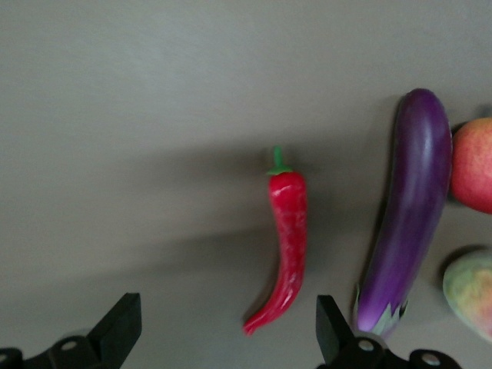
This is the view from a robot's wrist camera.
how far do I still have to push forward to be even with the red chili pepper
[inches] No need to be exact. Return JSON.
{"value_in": 3}

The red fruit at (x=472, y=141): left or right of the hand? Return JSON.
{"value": "right"}

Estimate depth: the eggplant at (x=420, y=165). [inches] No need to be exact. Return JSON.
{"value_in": 9}

